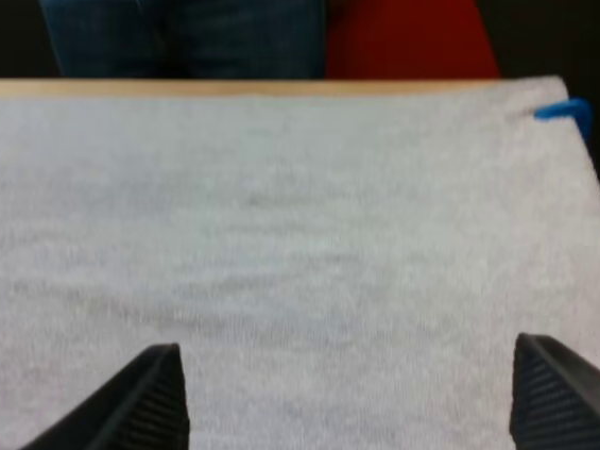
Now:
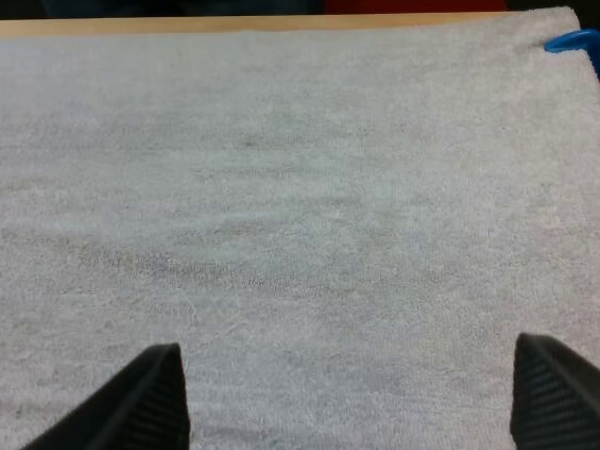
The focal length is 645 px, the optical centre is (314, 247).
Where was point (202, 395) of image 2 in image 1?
[204, 444]
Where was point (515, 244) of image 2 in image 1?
[506, 302]
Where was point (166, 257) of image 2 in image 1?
[171, 310]
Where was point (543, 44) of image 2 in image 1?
[532, 112]
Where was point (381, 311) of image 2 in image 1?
[378, 365]
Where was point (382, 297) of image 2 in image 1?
[379, 351]
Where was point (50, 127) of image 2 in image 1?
[63, 183]
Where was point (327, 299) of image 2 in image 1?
[326, 352]
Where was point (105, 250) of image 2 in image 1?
[113, 302]
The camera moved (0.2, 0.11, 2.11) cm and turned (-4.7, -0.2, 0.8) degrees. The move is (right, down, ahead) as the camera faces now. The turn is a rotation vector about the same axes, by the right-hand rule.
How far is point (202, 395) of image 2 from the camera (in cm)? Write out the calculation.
In image 1: (204, 444)
Lens distortion: small
Corrected for the turn = (204, 444) rotated by (4.7, 0.2, -0.8) degrees = (211, 389)
Parallax in x = 211 - 202 = 9 px, too small to triangulate
Depth ≈ 37.7 cm
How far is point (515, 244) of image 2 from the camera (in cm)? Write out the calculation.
In image 1: (506, 302)
Lens distortion: small
Corrected for the turn = (506, 302) rotated by (4.7, 0.2, -0.8) degrees = (508, 246)
Parallax in x = 508 - 515 = -7 px, too small to triangulate
Depth ≈ 44.4 cm
